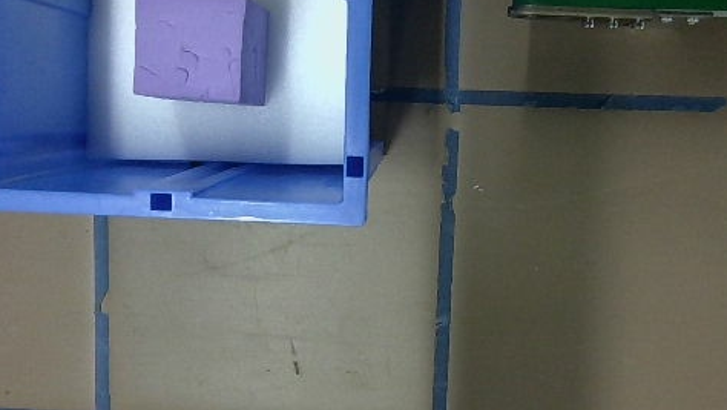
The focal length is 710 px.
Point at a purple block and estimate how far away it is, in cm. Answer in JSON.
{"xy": [201, 42], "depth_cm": 38.5}
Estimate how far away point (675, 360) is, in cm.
49.6
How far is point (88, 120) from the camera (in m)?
0.450
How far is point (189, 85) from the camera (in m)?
0.387
